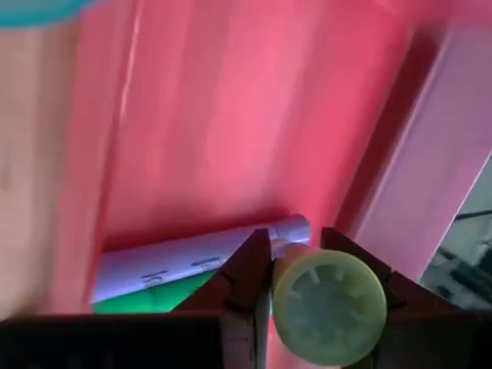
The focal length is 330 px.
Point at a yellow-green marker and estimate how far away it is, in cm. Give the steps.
Position in the image: (328, 300)
Edges: (273, 308), (386, 308)
Span in pixels = 386 − 273 = 113 px
Actual span ≈ 2.1 cm
Distance from the camera = focal length × actual span ÷ span in pixels = 330 × 2.1 ÷ 113 = 6.1 cm
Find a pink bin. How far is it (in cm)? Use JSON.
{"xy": [271, 113], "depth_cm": 15.3}
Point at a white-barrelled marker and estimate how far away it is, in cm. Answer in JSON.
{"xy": [201, 255], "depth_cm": 14.9}
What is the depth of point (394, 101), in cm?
19.9
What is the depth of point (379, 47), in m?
0.176
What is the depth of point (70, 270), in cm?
12.6
